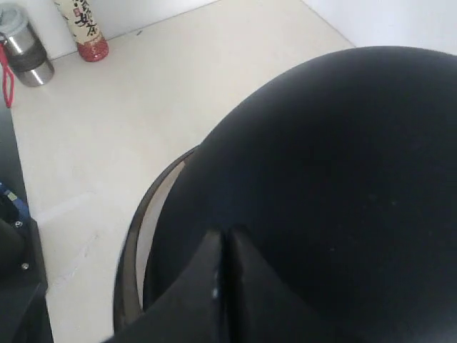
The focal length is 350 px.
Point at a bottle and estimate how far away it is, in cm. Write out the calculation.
Position in the image: (91, 42)
Endpoints: (72, 32), (95, 21)
Apparent size = √((95 - 72)² + (32 - 21)²) = 25 px
Actual size ≈ 5.3 cm
Depth = focal length × actual size / apparent size = 350 × 5.3 / 25 = 74.2 cm
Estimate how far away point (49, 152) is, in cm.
65.6
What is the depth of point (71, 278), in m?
0.514
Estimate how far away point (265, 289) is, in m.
0.078
